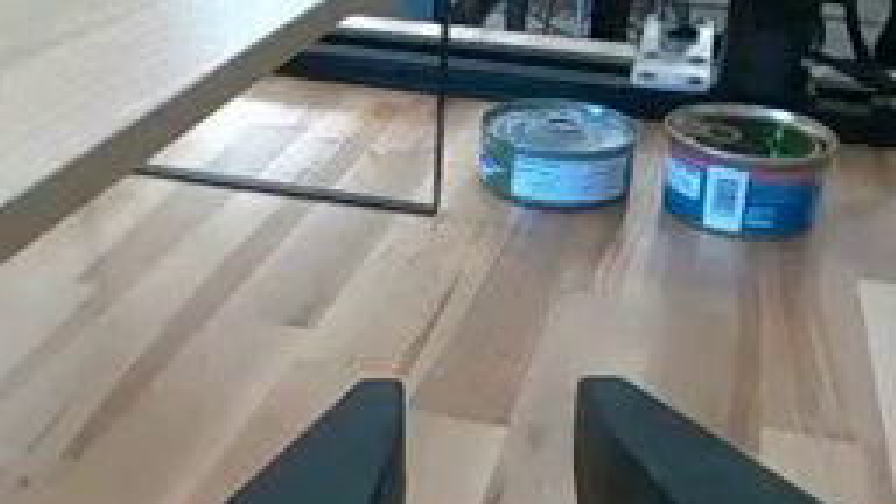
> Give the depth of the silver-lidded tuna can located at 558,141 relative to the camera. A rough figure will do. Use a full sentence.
The camera is separated from the silver-lidded tuna can located at 558,141 by 595 millimetres.
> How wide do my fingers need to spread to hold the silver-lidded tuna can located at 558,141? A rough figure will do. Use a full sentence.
The real width of the silver-lidded tuna can located at 558,141 is roughly 79 millimetres.
